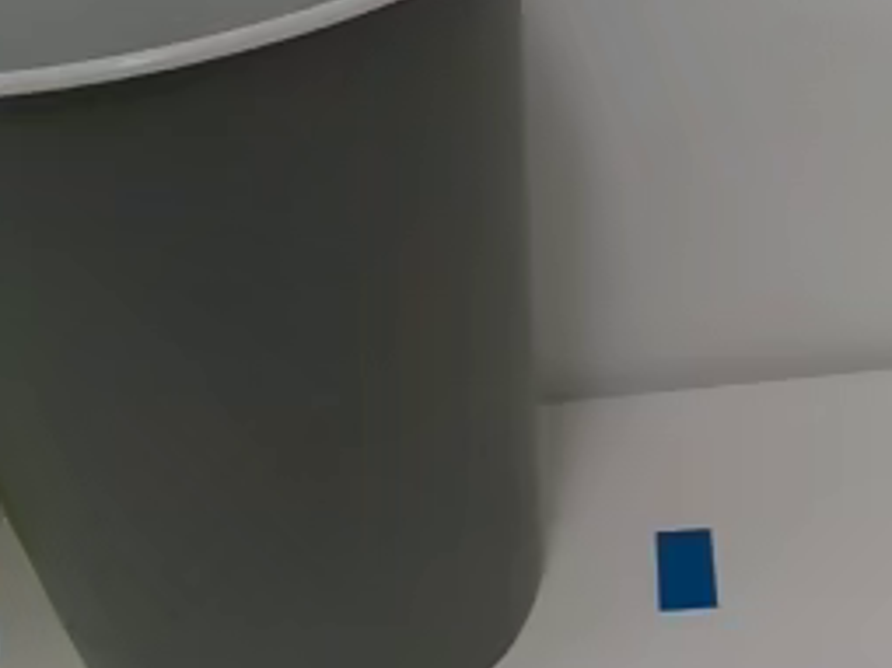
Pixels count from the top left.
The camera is 31.9 centimetres above the table.
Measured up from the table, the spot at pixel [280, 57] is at 22.3 centimetres.
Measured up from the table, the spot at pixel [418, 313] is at 14.1 centimetres.
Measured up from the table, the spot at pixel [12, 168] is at 20.8 centimetres.
